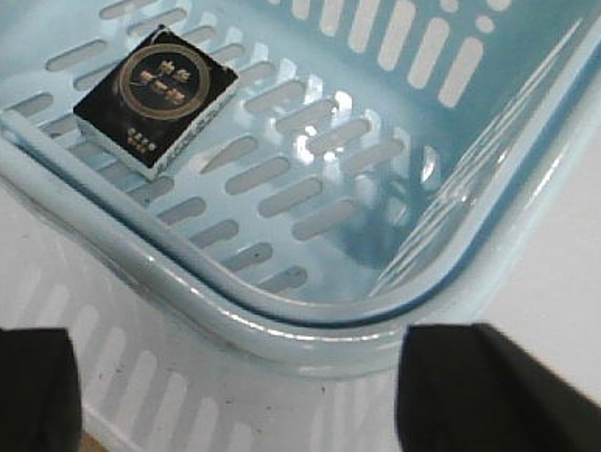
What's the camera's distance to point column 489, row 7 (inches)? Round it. 14 inches
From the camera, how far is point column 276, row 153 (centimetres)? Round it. 42 centimetres
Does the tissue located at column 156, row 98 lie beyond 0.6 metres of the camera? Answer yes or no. no
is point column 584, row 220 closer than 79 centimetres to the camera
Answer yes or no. yes
